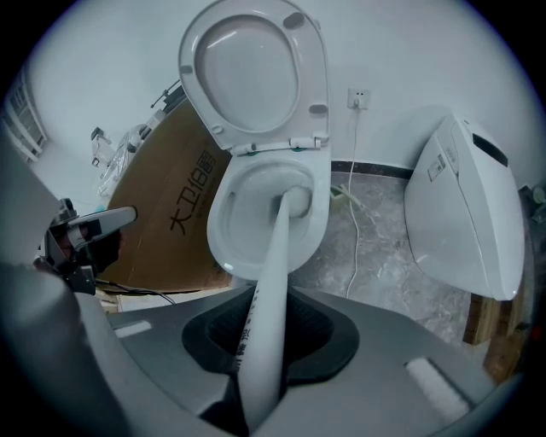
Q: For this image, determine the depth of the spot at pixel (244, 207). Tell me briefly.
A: Depth: 491 millimeters.
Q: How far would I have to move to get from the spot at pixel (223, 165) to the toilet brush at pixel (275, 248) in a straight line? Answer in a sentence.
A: They're about 578 millimeters apart.
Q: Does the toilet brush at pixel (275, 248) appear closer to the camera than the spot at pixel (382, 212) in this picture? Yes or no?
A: yes
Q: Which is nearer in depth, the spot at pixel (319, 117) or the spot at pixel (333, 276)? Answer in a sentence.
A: The spot at pixel (319, 117) is nearer.
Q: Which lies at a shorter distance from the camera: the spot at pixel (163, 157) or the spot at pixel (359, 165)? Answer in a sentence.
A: The spot at pixel (163, 157) sits closer.
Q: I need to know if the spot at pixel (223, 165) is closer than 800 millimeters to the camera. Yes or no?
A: yes
